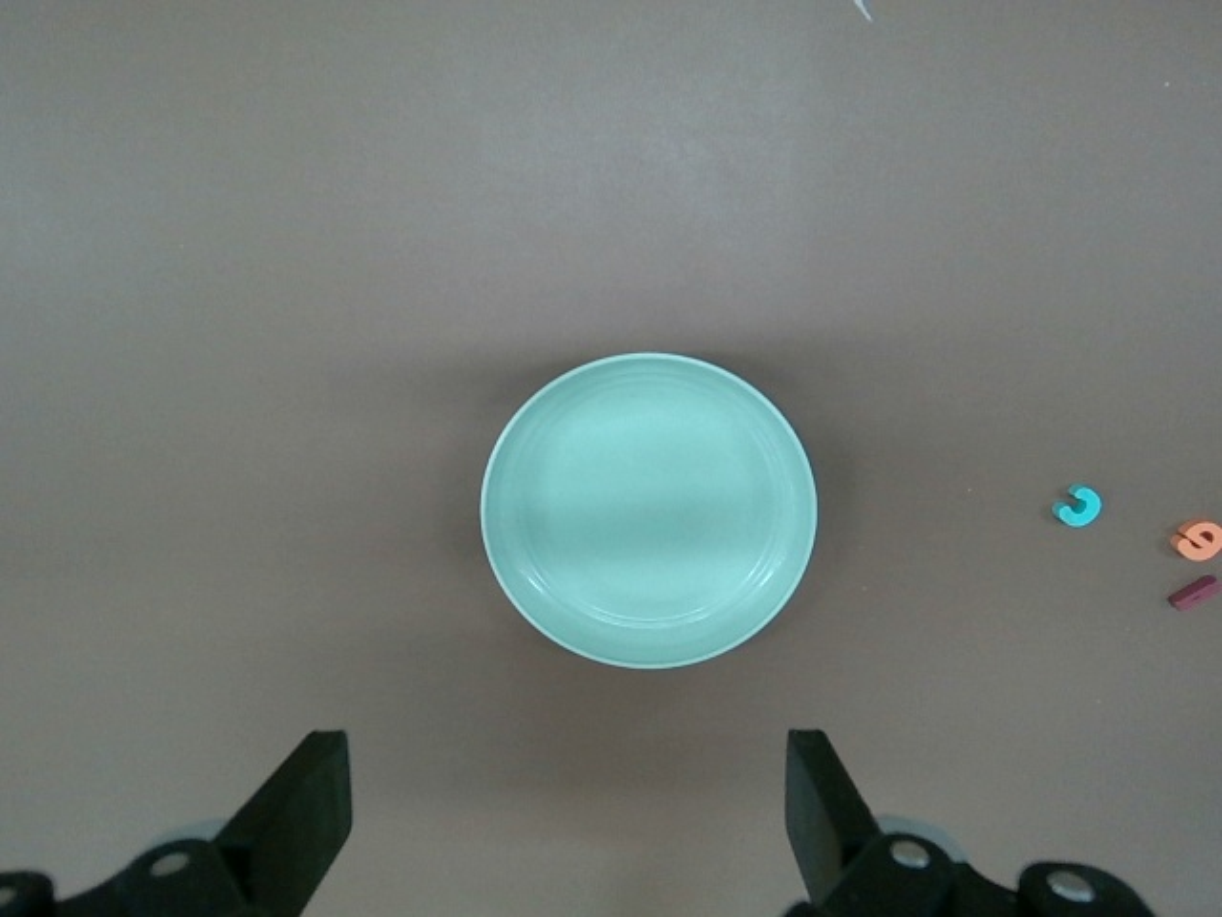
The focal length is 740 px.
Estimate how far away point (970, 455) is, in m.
0.443
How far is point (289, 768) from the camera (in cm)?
13.1
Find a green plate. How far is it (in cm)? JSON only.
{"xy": [646, 507], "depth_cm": 45.6}
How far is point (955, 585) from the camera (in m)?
0.467
